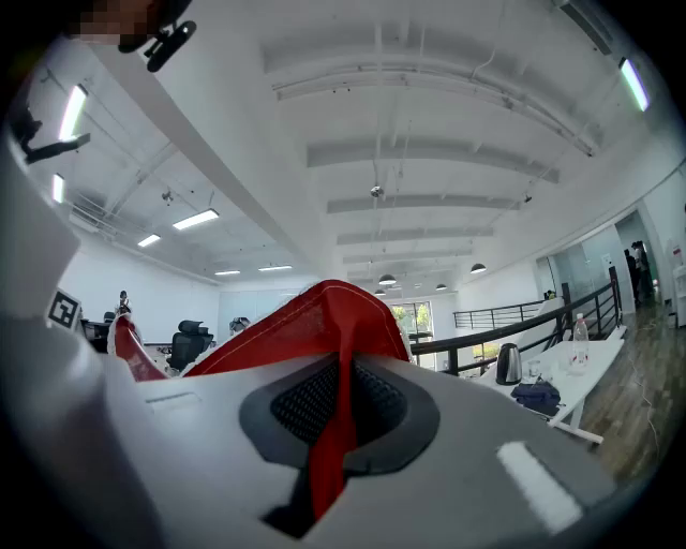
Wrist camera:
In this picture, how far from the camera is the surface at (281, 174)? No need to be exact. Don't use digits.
one hundred sixty-two centimetres

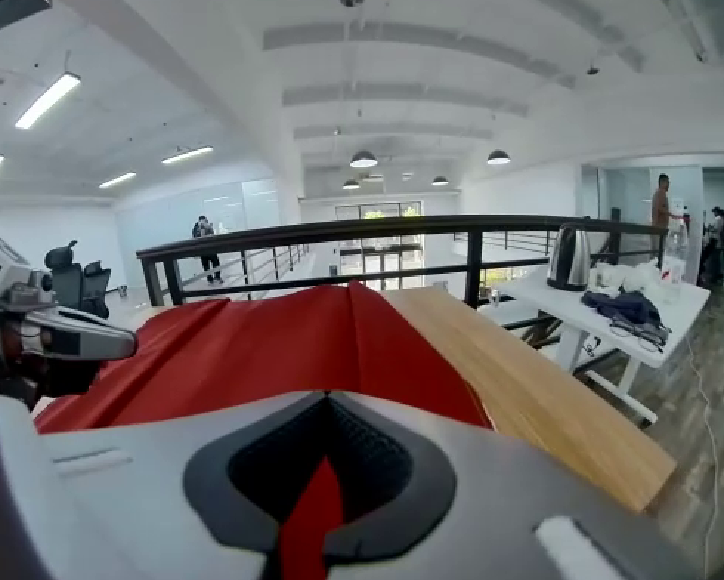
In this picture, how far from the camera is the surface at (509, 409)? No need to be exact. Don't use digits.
twenty-eight centimetres

